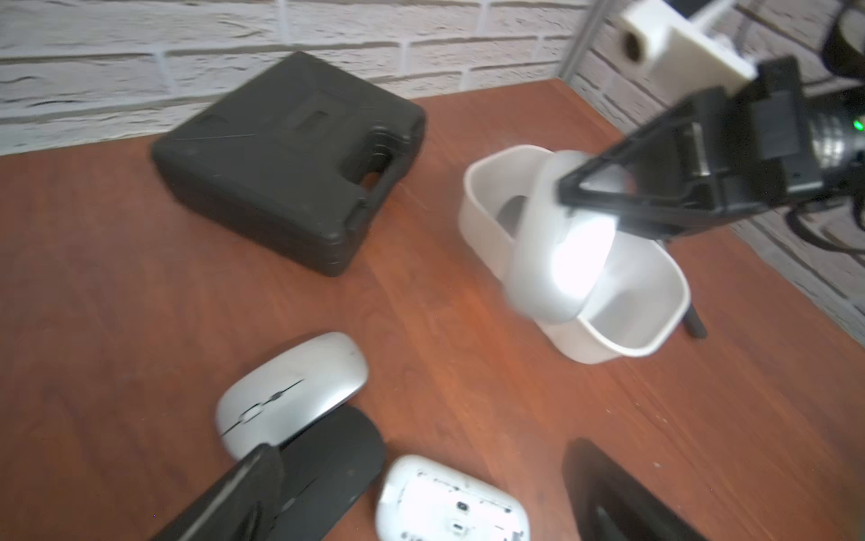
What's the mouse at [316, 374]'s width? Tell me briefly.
5.5 centimetres
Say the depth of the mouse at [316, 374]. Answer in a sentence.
The camera is 23.7 centimetres from the mouse at [316, 374].
